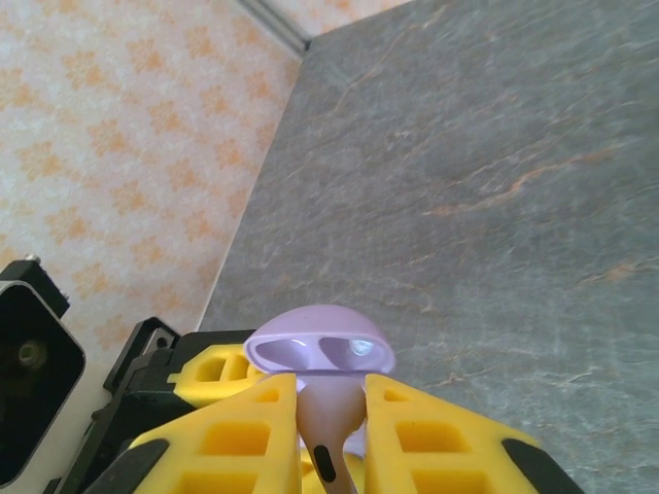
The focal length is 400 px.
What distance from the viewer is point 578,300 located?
0.301m

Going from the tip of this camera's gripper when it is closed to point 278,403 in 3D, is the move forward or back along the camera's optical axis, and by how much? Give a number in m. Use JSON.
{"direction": "back", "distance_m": 0.017}

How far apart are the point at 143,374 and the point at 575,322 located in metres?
0.292

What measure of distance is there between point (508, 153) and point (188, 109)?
52.8 cm

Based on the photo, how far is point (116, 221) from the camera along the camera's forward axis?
2.084 ft

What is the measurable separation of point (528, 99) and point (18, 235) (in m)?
0.663

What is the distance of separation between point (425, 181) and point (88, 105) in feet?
1.644

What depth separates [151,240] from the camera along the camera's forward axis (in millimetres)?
676

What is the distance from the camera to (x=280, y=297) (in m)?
0.544

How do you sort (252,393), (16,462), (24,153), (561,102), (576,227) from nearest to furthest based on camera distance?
1. (252,393)
2. (16,462)
3. (576,227)
4. (561,102)
5. (24,153)

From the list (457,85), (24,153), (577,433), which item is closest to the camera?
(577,433)

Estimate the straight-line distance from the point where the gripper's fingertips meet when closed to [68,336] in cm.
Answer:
9.0

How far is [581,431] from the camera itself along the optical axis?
0.895ft

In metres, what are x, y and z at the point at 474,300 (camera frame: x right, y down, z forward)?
(0.125, 0.050, 0.357)

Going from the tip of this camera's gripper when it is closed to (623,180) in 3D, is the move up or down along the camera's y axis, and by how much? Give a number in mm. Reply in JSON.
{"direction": "up", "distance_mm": 84}

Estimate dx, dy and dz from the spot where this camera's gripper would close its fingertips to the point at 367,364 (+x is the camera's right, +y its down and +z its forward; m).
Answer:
(0.010, 0.001, 0.027)

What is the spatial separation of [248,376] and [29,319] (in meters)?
0.066

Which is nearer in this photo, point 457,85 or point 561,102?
point 561,102

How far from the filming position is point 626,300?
28.1 centimetres

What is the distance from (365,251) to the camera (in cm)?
46.6

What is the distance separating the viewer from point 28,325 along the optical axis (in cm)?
11.2

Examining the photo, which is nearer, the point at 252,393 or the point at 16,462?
the point at 252,393

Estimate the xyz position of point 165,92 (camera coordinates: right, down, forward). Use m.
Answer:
(-0.274, -0.247, 0.650)

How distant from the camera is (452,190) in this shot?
411 mm

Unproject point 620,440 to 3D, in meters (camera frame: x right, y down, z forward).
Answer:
(0.186, 0.128, 0.258)

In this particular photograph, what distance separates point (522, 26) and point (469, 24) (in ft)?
0.243

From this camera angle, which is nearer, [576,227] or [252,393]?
[252,393]
